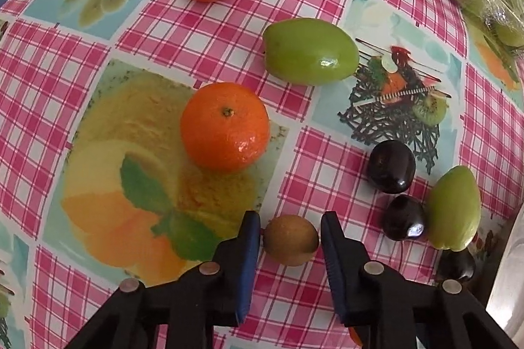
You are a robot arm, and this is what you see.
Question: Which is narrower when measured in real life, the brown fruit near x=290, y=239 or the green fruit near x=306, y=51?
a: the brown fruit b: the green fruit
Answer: a

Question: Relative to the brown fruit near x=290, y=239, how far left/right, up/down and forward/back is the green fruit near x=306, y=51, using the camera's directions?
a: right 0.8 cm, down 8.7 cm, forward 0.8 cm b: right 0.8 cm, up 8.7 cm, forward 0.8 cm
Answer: b

